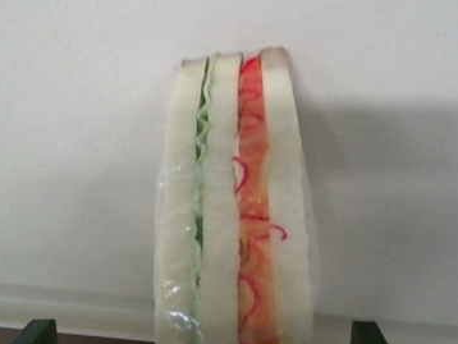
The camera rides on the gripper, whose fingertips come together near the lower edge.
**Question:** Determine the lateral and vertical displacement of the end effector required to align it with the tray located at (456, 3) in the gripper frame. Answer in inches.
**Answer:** 3.9 in to the right; 4.4 in up

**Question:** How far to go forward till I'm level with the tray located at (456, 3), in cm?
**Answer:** 6.0 cm

